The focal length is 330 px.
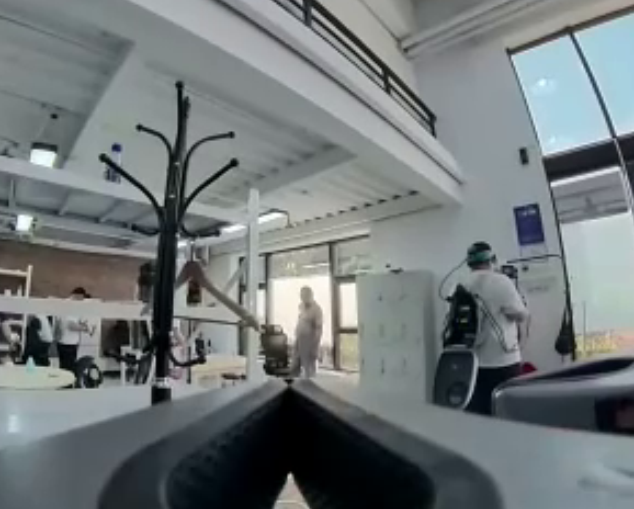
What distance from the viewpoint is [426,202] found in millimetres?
4172

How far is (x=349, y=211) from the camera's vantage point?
489.7 centimetres

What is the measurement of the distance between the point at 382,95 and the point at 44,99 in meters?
2.544

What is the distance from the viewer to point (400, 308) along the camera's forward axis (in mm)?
4110

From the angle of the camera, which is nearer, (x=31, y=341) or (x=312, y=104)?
(x=312, y=104)

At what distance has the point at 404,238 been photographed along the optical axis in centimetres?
439.6

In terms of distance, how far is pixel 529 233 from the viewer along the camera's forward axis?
3515 mm

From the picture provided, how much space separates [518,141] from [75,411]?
4669 millimetres

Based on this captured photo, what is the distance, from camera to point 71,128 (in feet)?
6.949

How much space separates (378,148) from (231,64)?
4.493 ft

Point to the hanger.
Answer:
(200,290)

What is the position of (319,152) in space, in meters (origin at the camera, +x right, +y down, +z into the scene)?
(0.030, -0.959, 3.019)

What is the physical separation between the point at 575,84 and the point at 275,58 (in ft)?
13.422

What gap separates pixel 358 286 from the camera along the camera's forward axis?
4.466 m

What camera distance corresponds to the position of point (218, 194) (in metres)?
3.797

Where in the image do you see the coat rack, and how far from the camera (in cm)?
(170,233), 76.0 cm

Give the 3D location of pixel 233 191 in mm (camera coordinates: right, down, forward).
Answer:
(-988, -737, 3788)

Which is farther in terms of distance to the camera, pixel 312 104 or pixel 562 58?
pixel 562 58

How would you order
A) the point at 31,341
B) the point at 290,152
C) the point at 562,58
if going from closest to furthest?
the point at 290,152
the point at 562,58
the point at 31,341
